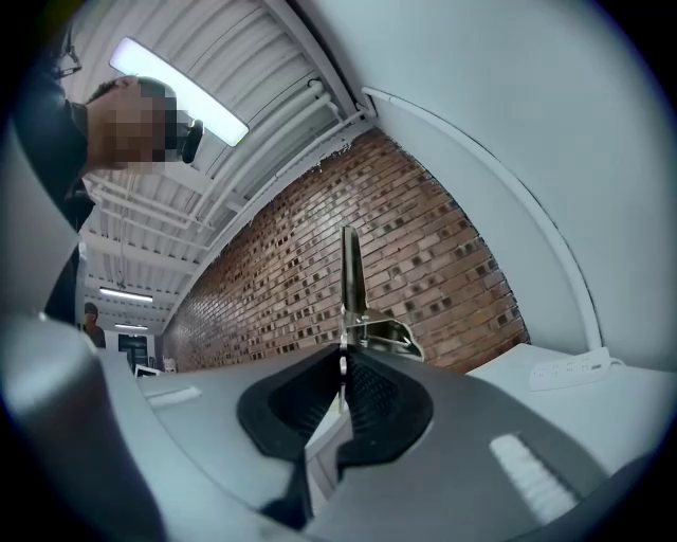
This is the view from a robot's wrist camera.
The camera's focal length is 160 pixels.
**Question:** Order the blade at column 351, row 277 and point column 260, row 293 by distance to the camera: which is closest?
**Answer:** the blade at column 351, row 277

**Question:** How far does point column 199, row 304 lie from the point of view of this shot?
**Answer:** 184.7 centimeters

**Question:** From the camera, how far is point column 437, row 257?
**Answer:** 69.9 centimeters

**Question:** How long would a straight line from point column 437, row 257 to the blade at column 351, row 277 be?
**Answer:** 72.6 centimeters

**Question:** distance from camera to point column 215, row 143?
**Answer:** 107.4 centimeters

